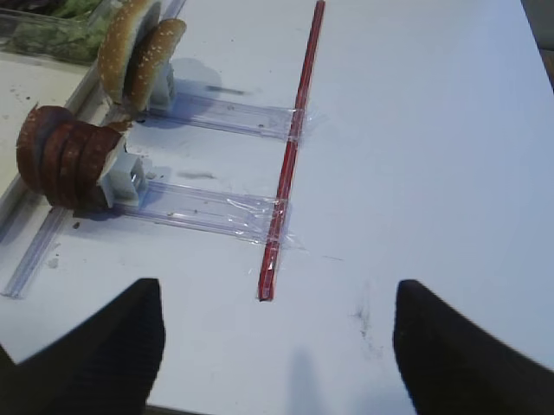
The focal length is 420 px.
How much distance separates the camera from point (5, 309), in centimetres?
approx. 27.9 centimetres
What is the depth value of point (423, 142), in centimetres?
approx. 39.7 centimetres
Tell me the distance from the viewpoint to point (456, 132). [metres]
approx. 0.408 metres
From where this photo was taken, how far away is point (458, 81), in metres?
approx. 0.454 metres
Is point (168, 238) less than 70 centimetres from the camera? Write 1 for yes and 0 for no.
1
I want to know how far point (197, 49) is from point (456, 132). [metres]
approx. 0.279 metres
